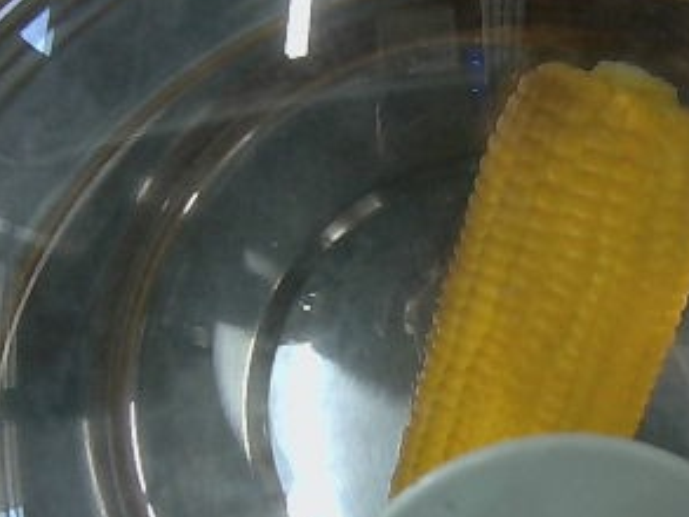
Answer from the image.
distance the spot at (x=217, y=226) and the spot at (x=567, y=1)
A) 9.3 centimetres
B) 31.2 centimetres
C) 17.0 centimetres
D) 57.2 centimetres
A)
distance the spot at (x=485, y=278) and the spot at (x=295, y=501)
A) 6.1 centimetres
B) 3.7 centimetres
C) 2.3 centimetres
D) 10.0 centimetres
D)
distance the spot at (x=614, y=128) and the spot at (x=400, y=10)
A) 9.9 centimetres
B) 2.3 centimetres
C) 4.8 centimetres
C)
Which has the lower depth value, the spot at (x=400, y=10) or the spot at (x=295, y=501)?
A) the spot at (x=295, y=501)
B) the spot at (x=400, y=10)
B)
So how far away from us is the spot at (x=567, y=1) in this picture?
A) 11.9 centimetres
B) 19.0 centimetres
B)
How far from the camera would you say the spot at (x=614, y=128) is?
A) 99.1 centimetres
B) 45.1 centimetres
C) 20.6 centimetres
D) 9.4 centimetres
C)
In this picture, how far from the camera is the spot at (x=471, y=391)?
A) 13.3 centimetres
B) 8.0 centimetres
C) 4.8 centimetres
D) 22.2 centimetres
D)
